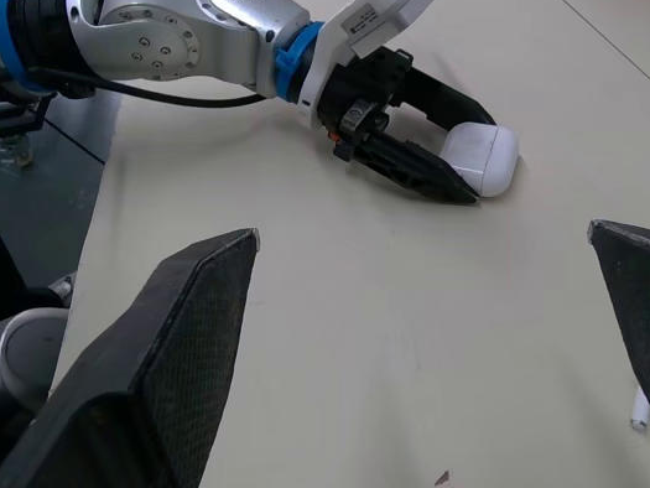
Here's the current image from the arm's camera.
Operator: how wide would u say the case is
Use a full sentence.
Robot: From the image, the width of the case is estimated at 0.052 m.
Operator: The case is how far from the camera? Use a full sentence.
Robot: The camera sees the case at a depth of 0.296 m.
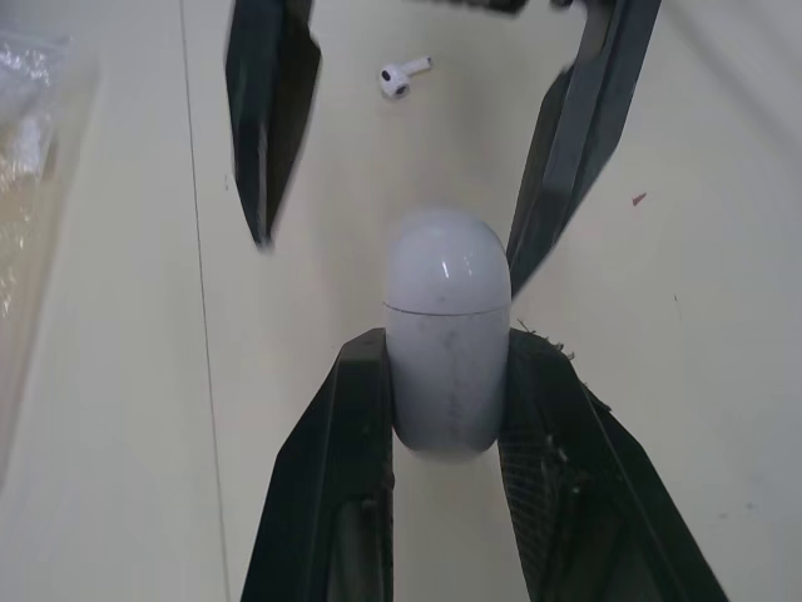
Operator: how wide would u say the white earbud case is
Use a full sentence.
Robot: From the image, the width of the white earbud case is estimated at 0.020 m.
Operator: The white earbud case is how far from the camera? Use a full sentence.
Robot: The camera sees the white earbud case at a depth of 0.074 m.
